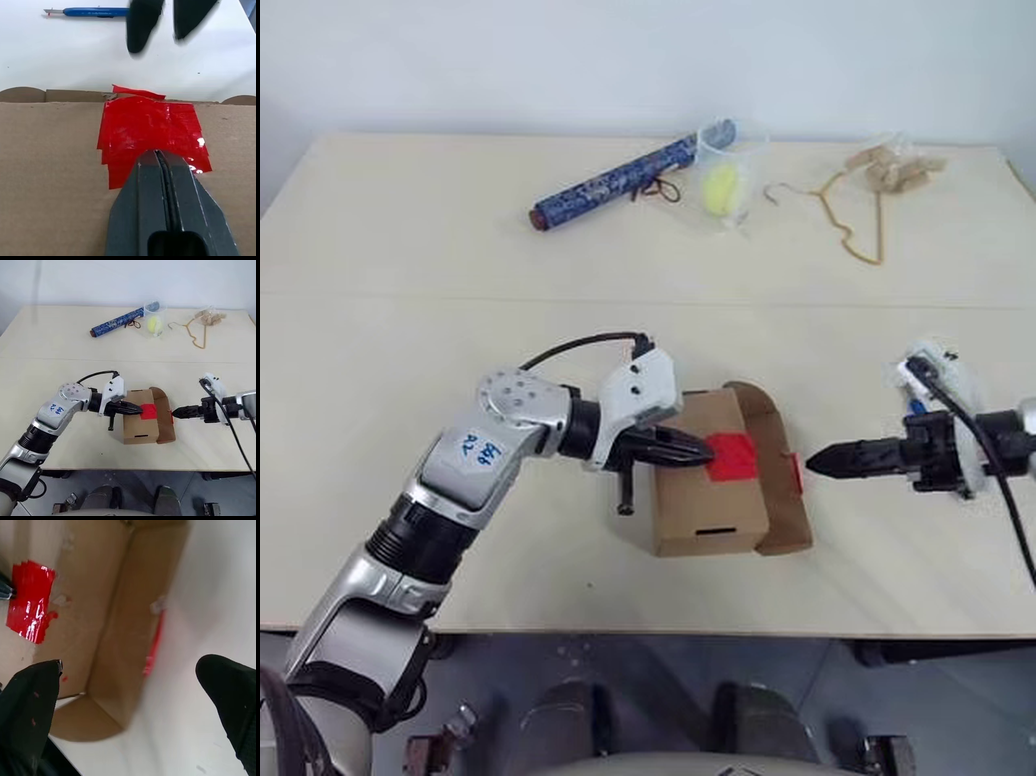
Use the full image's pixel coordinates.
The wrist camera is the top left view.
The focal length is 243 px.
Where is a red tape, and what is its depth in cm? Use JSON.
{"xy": [151, 133], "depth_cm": 11.1}
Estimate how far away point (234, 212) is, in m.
0.097
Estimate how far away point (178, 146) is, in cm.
10.9
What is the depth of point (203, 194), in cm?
6.9
